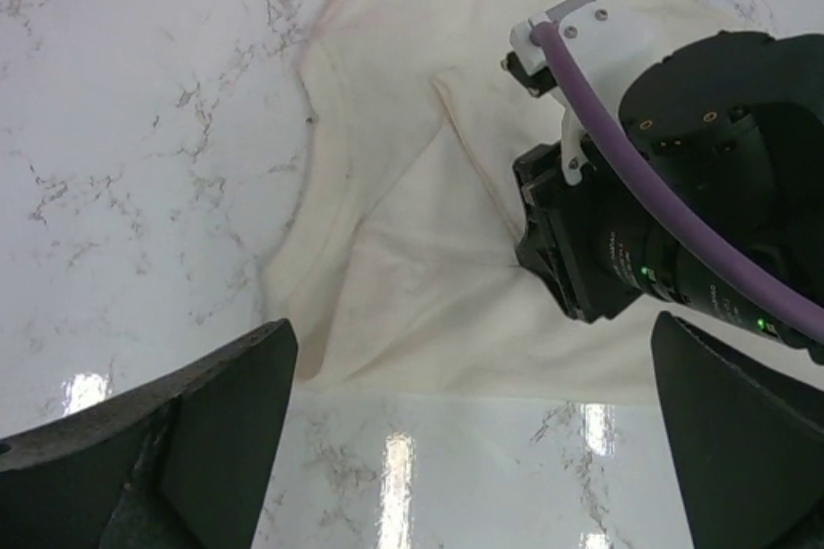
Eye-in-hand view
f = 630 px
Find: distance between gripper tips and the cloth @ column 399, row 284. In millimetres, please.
239 mm.
